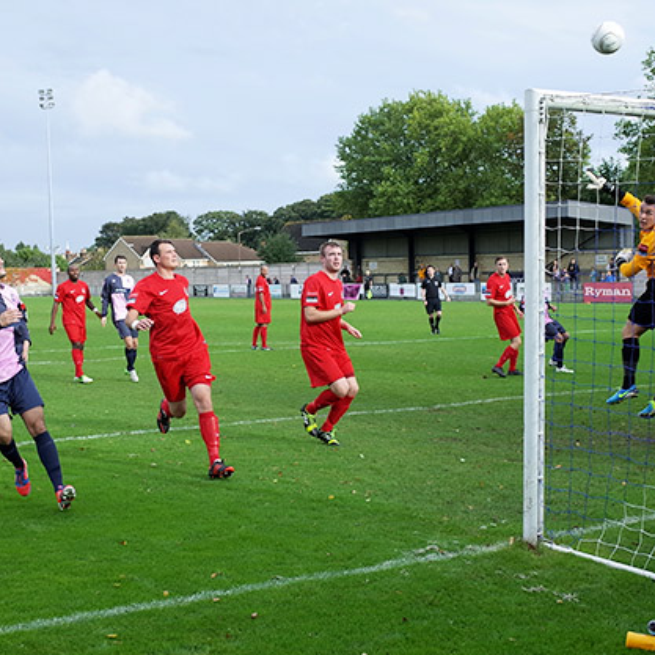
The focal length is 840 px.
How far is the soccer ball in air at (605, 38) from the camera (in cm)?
597.3
